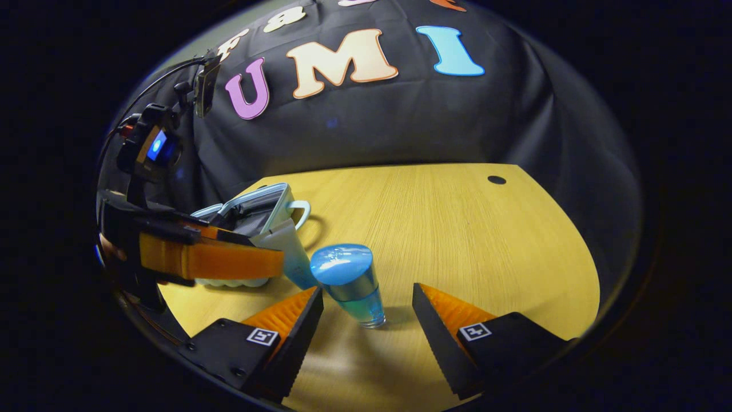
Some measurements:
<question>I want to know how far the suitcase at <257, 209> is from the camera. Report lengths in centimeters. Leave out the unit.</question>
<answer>46.0</answer>
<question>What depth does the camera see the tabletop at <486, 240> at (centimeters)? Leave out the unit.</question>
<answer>25.9</answer>
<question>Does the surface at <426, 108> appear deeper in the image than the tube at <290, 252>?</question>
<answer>Yes</answer>
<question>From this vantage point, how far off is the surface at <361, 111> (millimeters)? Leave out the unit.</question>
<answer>503</answer>
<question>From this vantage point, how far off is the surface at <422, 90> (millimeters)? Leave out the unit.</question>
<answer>416</answer>
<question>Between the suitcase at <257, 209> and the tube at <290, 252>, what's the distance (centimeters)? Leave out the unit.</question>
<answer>35.0</answer>
